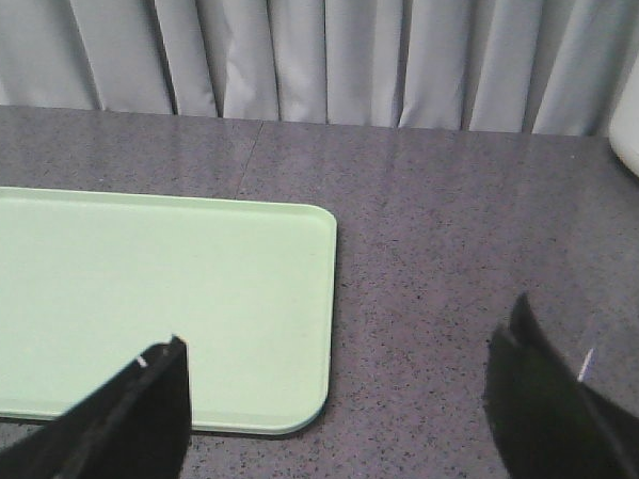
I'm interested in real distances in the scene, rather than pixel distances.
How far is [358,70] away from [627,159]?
13.50 inches

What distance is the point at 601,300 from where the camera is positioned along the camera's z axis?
45.0 cm

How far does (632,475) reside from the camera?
6.4 centimetres

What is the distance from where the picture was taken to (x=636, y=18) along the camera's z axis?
0.628 metres

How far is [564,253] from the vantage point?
50.4 centimetres

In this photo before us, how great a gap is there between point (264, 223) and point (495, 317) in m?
0.235

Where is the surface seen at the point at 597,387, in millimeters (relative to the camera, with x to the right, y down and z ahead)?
(196, 104, 374)

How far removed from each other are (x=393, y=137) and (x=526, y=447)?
2.120ft

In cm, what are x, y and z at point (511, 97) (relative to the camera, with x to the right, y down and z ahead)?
(25.5, -18.9, 70.0)

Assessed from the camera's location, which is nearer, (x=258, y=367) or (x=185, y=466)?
(x=185, y=466)

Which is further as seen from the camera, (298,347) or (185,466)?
(298,347)

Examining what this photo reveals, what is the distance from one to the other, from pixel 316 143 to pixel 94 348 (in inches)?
15.76

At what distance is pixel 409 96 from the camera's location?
709 mm

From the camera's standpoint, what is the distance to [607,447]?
7.1 cm

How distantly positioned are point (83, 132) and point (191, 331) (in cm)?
41.5

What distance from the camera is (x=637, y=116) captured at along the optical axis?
0.587 m

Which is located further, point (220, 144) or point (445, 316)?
point (220, 144)

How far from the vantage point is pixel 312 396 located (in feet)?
1.173

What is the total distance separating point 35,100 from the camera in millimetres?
765

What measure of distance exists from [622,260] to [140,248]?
0.449 m

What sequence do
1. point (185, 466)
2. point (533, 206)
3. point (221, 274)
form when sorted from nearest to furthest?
point (185, 466) → point (221, 274) → point (533, 206)

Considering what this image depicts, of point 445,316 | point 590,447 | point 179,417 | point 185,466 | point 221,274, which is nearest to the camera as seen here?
point 590,447

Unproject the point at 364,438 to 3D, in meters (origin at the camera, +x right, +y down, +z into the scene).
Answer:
(0.028, 0.126, 0.335)
